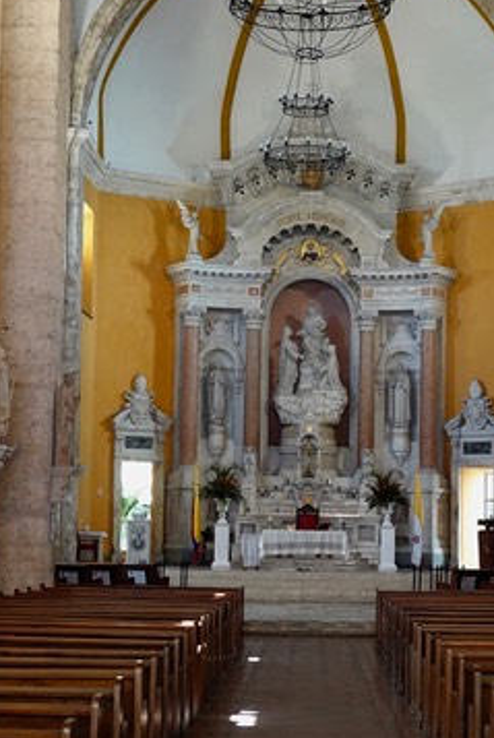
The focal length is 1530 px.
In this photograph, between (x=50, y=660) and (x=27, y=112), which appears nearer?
(x=50, y=660)

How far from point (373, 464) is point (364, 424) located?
0.78 m

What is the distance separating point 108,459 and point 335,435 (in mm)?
4092

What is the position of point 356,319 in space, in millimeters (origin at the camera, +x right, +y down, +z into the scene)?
(1848, -837, 25653)

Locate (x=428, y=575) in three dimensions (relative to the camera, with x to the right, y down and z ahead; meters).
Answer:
(2.58, 2.93, 21.54)

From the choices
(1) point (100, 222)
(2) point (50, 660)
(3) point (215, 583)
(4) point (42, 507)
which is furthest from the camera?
(1) point (100, 222)

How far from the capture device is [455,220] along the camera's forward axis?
83.1ft

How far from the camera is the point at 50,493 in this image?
1415 cm

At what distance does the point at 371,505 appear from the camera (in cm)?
2380

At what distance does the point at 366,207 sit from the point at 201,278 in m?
3.02

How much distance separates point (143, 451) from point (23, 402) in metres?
10.2

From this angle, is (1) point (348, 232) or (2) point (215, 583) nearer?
(2) point (215, 583)

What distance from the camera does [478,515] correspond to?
24.4m

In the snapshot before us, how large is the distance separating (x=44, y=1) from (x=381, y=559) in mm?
10811

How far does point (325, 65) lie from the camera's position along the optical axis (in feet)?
84.3

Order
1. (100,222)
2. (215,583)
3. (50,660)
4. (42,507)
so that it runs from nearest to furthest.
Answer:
(50,660) → (42,507) → (215,583) → (100,222)

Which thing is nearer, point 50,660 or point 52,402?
point 50,660

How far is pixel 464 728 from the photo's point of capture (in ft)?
22.1

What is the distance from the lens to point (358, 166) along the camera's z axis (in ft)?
83.6

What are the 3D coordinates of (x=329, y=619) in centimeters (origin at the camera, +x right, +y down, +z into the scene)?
(92, 276, 1687)

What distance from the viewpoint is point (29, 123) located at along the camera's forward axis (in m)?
14.6

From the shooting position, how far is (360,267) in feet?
83.0

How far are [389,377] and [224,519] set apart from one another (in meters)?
4.40
